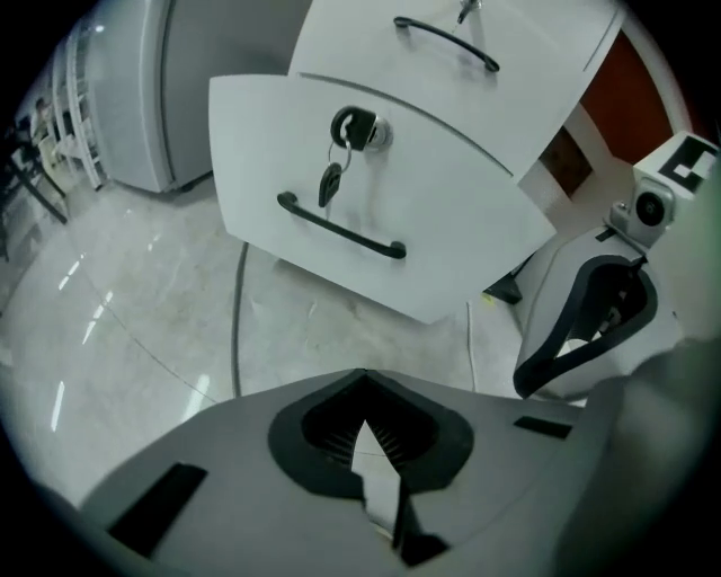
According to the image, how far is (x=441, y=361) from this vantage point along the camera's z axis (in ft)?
0.984

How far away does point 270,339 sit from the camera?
0.219 m

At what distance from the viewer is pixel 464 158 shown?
0.081 metres

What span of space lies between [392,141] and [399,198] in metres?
0.038

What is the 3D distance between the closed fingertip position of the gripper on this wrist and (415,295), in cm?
9.8

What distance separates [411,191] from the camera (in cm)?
10.5

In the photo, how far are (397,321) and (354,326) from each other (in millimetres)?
87

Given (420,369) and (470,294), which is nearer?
(470,294)

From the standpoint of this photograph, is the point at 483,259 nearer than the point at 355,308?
Yes

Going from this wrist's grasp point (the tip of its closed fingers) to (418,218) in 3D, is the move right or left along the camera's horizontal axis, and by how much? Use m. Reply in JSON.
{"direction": "right", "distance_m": 0.033}

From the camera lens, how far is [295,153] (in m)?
0.101

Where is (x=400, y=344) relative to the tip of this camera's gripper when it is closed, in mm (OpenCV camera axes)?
(58, 49, 182)

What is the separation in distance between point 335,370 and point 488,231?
242 mm

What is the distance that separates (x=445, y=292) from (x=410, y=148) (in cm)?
13.5

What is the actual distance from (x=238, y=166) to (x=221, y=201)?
0.058 metres

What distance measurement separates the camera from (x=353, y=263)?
0.557ft

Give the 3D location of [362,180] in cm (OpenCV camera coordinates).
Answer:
(-0.1, -7.4, 10.7)

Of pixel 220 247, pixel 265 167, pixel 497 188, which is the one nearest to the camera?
pixel 497 188

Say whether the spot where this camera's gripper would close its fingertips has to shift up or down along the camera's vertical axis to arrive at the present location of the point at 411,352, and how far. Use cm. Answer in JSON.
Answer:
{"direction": "down", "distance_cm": 6.5}

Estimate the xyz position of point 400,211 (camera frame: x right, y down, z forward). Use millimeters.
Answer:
(27, -56, 118)

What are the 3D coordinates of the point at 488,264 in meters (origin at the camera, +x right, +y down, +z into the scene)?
(0.109, -0.020, 0.129)

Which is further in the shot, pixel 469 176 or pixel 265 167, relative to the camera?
pixel 265 167

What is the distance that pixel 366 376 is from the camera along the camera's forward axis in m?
0.099

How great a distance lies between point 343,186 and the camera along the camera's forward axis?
113 mm

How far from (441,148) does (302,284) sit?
0.880 feet

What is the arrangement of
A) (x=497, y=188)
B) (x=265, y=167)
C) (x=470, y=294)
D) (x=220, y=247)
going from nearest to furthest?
(x=497, y=188)
(x=265, y=167)
(x=470, y=294)
(x=220, y=247)

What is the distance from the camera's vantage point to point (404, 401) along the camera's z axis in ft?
0.209
